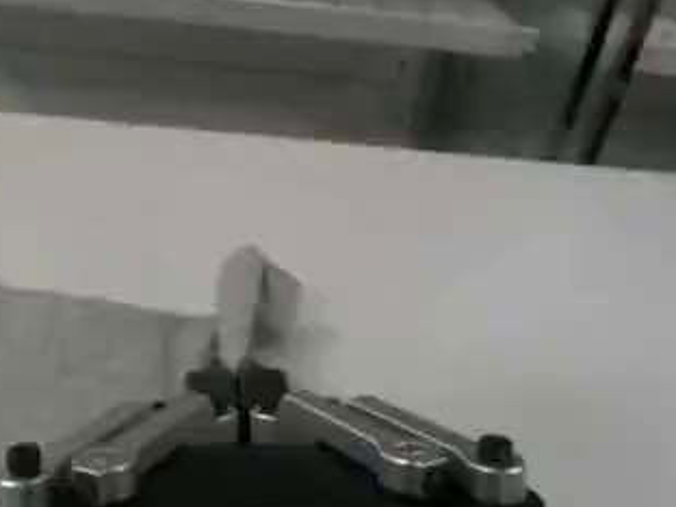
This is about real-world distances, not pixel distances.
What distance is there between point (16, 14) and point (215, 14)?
50.2 cm

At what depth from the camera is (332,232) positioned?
1.028 feet

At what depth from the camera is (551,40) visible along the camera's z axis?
931 millimetres

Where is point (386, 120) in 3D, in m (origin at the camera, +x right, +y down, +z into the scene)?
(0.084, -0.242, 1.328)

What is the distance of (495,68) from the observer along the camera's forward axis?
1099 millimetres

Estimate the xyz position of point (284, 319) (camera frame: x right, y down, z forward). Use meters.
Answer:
(-0.020, 0.023, 0.257)

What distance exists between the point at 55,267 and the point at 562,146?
2.497 ft

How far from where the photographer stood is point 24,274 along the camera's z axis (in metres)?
0.248

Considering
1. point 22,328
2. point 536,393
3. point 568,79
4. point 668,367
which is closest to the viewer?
point 22,328

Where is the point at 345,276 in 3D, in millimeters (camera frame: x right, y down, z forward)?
(2, 9, 288)

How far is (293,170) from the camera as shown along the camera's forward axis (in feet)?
1.173

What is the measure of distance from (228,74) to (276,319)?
41.55 inches

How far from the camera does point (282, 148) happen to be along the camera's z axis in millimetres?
378

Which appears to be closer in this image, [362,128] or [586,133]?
[586,133]

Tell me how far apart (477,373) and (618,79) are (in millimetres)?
709

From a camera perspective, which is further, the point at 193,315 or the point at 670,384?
the point at 670,384

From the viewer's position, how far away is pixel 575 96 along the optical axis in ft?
2.887

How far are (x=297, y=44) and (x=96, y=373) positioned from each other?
109.4cm

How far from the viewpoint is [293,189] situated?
34.0cm

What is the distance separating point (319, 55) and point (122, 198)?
3.263ft

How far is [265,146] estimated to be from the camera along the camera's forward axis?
37.6 cm

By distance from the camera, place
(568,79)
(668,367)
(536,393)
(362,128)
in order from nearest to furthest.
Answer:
1. (536,393)
2. (668,367)
3. (568,79)
4. (362,128)

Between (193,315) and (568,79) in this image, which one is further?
(568,79)
